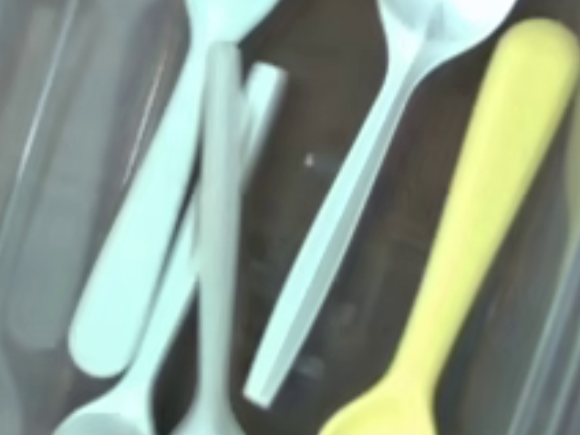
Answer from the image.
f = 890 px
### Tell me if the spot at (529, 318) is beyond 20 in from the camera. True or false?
false

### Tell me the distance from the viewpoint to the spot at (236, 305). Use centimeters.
about 26.5 cm

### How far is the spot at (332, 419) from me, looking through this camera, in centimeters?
about 25.1 cm

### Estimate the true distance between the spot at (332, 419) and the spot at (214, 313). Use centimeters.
about 4.4 cm

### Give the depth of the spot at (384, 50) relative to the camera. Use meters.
about 0.263 m

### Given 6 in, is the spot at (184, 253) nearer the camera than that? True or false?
false

